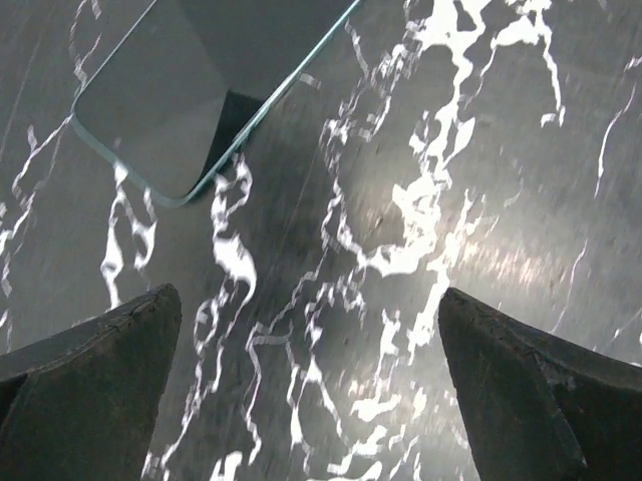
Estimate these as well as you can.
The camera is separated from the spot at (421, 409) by 8.7in.
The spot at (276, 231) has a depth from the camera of 8.5in.
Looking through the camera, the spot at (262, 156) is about 8.4in away.
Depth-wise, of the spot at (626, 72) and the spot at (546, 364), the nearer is the spot at (546, 364).
